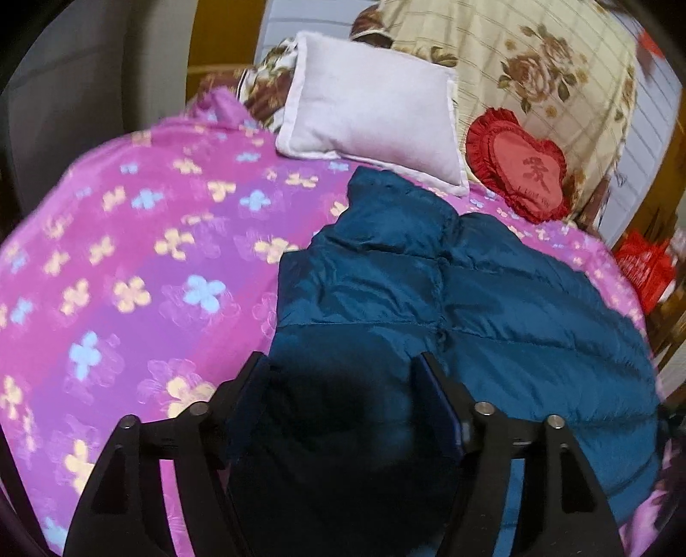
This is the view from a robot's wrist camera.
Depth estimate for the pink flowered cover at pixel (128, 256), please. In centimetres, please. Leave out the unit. 19.6
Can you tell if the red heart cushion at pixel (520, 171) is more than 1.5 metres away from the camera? No.
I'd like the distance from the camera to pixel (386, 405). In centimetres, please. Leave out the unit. 10.5
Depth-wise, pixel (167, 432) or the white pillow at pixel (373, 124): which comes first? pixel (167, 432)
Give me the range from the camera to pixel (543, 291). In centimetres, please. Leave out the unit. 14.0
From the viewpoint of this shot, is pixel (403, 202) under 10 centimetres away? No.
